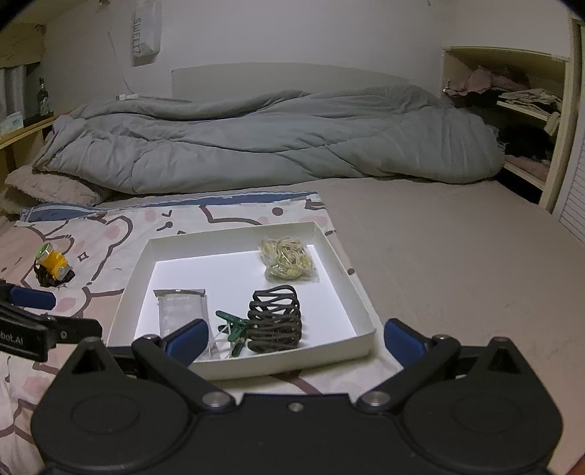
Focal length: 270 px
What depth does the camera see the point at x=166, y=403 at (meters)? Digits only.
0.049
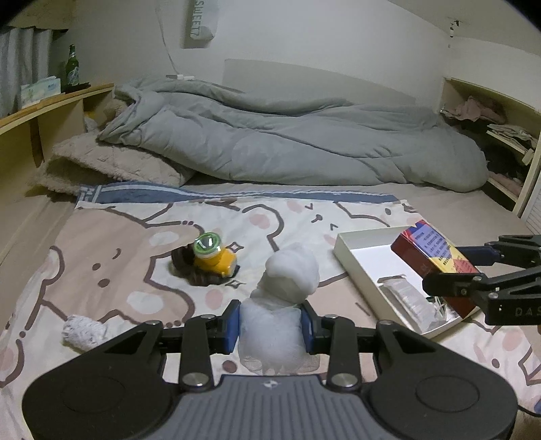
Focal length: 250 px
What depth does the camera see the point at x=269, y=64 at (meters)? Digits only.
1.003
